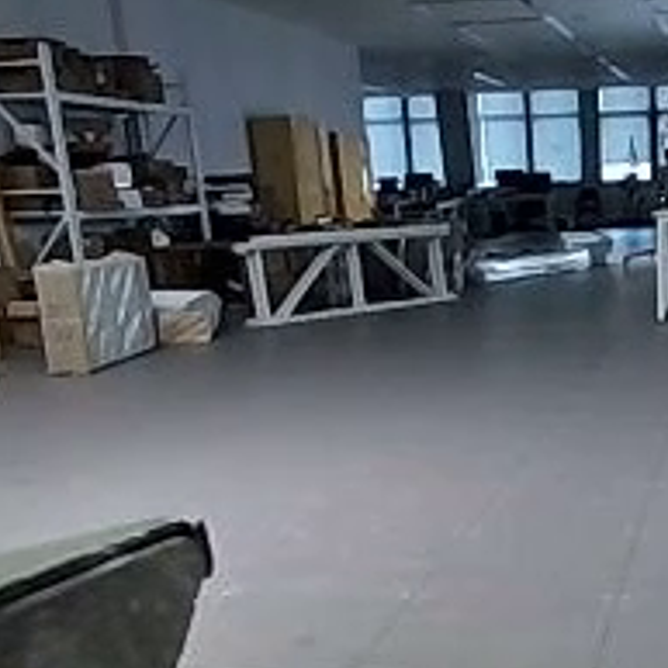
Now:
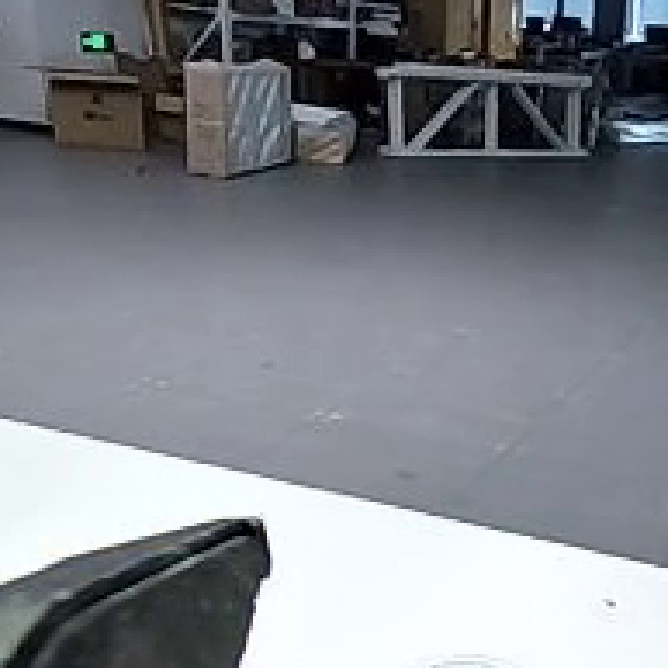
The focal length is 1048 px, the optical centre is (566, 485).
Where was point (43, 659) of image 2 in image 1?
on the gripper
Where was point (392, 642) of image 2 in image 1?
out of view
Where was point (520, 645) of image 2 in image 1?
out of view
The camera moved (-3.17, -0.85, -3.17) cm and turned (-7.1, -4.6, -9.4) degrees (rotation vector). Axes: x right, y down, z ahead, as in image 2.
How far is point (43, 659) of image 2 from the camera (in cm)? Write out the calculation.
Same point in image 1: it moves with the camera, so can't triangulate
Depth by eye ≈ 6.6 cm
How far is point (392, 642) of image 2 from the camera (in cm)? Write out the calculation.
Same point in image 1: out of view, so can't triangulate
Depth by eye ≈ 39.4 cm
